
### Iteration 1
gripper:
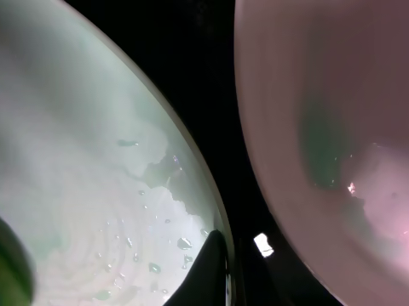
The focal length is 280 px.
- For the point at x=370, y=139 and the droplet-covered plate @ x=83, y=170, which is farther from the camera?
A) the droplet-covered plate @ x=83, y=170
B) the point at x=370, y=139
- A
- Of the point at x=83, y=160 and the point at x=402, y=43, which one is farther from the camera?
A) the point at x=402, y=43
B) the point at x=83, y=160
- B
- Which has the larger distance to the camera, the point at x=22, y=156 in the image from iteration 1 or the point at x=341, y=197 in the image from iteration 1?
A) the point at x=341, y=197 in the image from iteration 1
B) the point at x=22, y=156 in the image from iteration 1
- B

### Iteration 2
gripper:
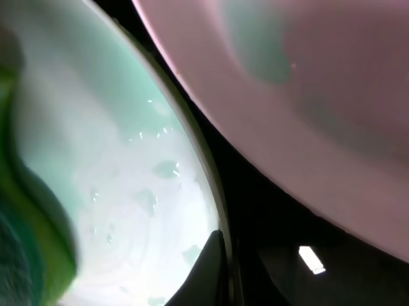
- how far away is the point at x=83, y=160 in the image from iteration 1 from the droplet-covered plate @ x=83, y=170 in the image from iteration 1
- 0.004 m
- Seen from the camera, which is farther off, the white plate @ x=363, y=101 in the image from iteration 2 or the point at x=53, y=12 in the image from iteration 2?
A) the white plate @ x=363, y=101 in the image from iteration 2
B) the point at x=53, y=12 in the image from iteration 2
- B
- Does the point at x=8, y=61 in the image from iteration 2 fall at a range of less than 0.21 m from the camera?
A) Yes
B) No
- A
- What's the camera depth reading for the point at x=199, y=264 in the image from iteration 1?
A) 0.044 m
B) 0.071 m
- B
